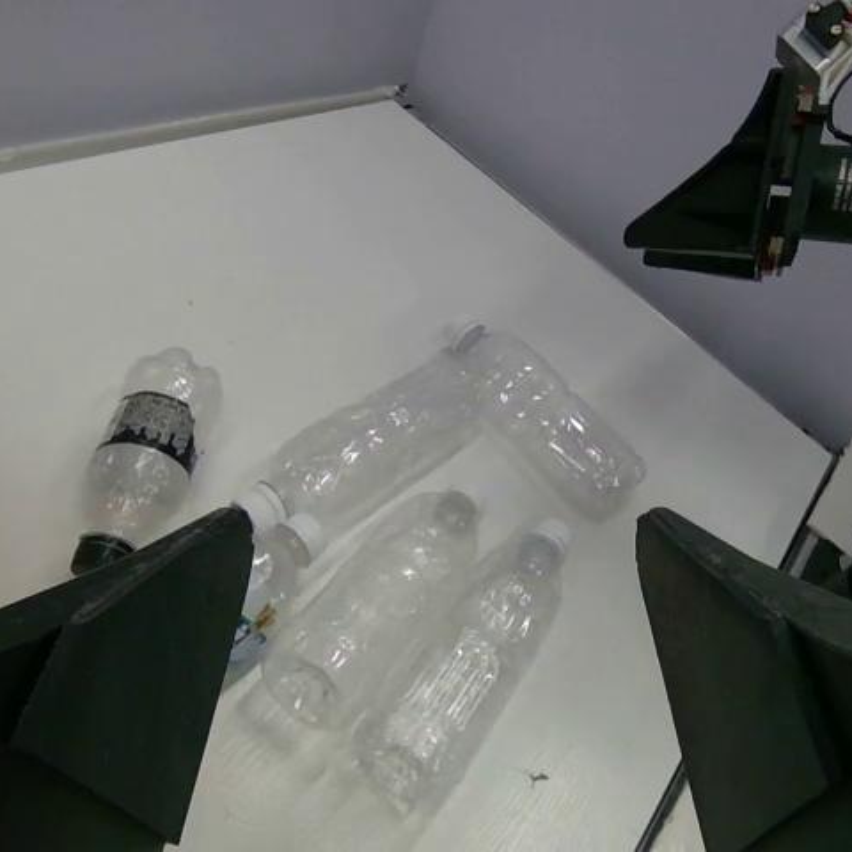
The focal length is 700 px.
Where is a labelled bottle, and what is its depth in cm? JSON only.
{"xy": [419, 735], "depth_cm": 40.7}
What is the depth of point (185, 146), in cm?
68.3
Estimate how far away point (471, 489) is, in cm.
54.7
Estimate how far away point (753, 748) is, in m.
0.088
